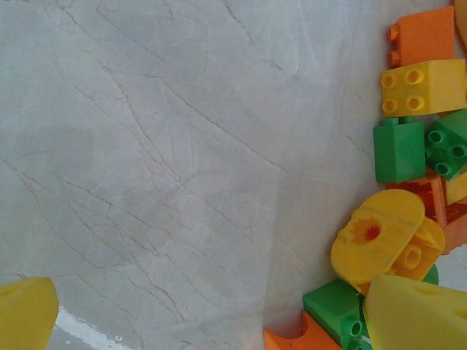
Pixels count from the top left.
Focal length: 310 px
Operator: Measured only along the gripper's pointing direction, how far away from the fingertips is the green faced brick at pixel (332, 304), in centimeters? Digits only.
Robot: 6.3
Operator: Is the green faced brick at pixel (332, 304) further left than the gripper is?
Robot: nope
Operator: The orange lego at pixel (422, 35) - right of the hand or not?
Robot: yep
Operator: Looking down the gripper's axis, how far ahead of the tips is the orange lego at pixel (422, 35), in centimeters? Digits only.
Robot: 14.4
